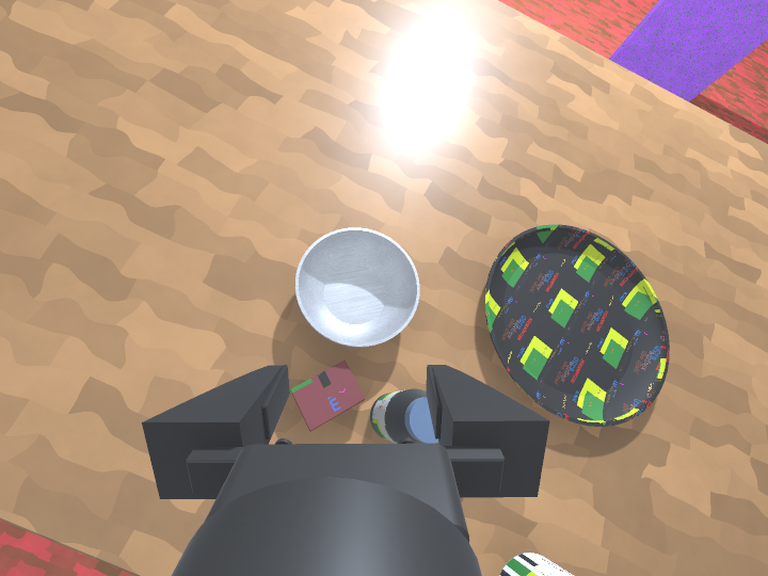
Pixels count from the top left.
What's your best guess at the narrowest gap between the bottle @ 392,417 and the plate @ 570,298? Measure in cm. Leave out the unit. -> 10.4
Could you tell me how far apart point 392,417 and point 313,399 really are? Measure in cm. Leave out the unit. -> 8.7
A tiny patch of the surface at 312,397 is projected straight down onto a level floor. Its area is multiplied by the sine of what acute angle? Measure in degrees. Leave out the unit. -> 90
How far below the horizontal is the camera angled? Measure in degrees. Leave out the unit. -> 68
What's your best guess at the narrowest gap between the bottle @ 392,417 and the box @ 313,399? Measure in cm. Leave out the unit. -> 1.2
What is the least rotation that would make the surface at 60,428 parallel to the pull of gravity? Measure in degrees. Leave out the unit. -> 90
